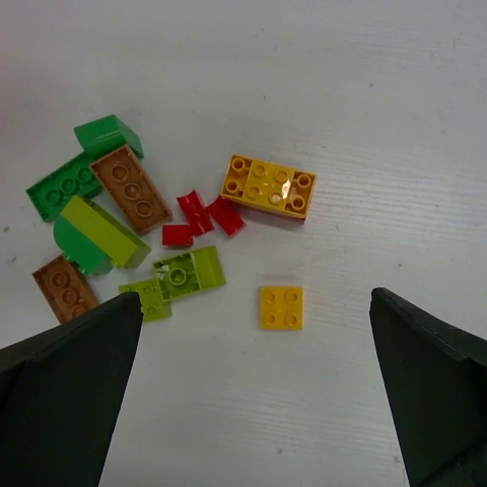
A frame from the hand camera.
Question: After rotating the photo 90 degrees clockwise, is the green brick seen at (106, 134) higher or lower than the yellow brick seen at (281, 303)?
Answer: higher

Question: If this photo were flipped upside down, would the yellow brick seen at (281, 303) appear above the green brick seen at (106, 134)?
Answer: yes

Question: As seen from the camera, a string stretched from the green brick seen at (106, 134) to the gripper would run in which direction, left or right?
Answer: right

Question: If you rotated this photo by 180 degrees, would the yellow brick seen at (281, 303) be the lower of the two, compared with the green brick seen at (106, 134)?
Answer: no

